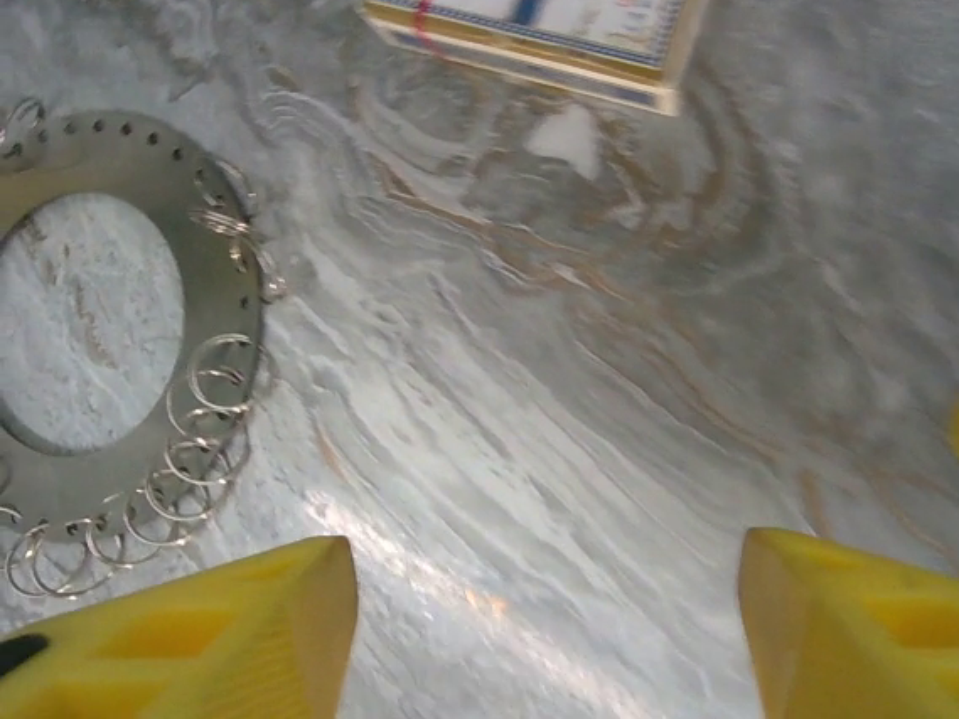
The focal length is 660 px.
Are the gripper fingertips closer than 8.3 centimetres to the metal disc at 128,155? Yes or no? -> no
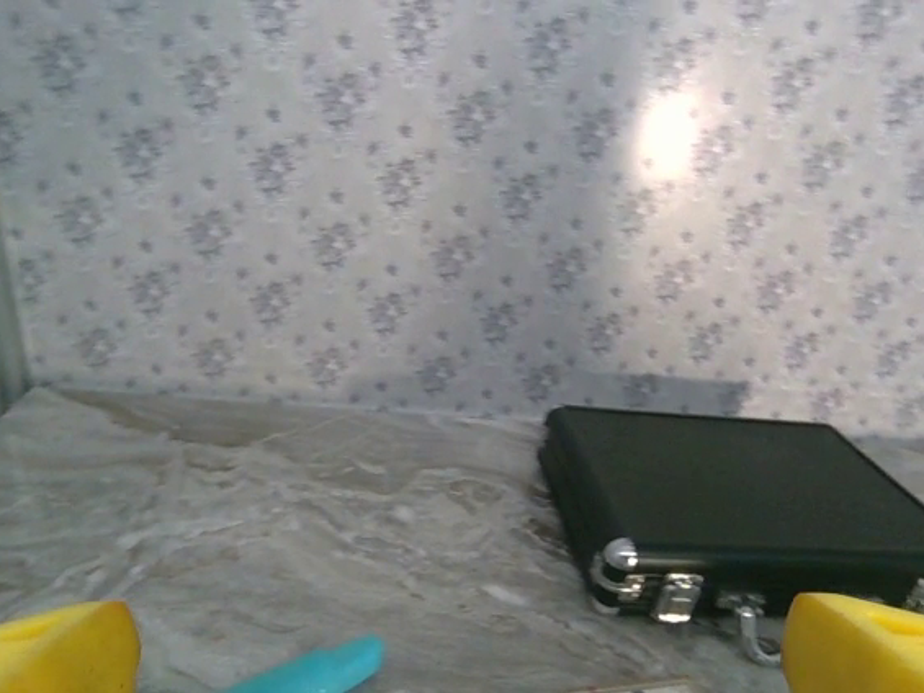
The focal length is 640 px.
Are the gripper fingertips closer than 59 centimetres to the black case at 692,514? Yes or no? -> yes
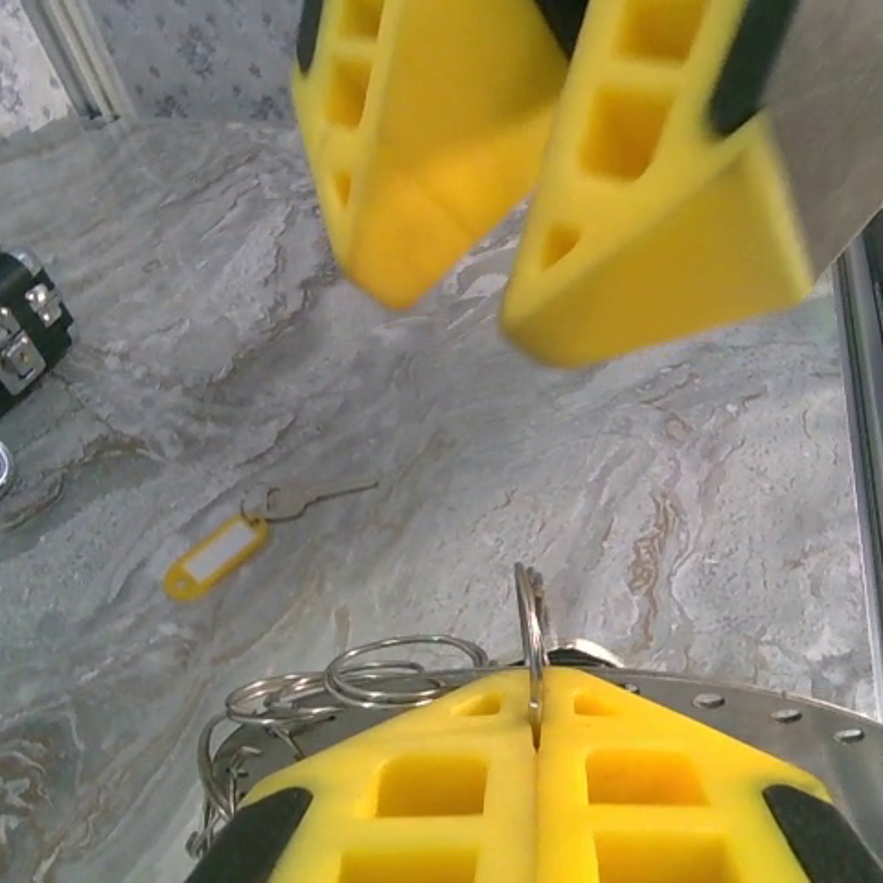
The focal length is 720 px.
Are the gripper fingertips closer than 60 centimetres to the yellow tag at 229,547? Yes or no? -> yes
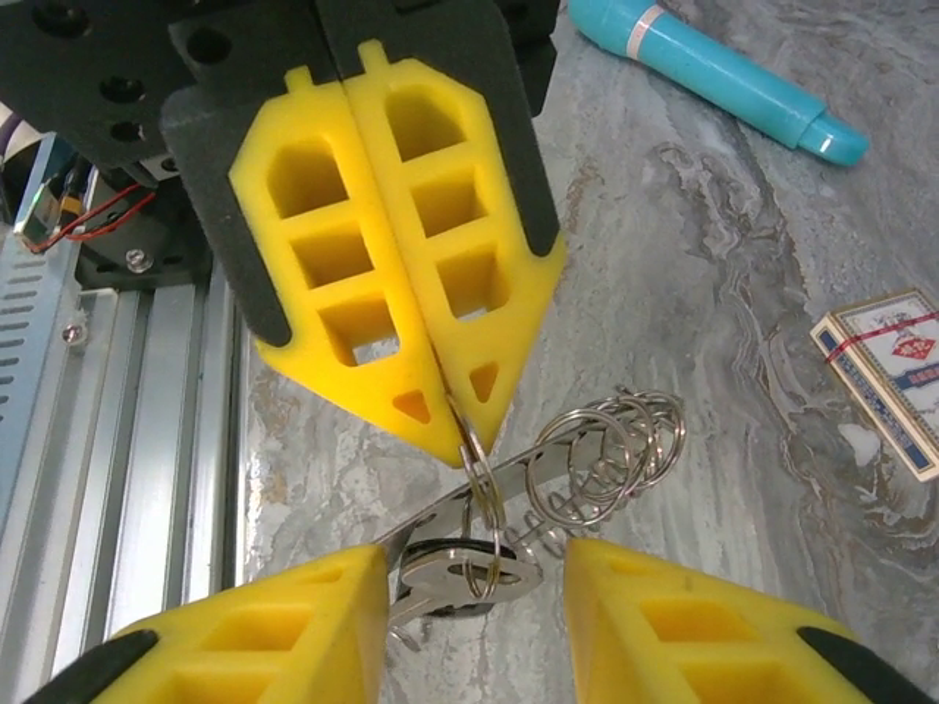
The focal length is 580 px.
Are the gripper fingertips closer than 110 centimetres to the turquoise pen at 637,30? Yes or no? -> yes
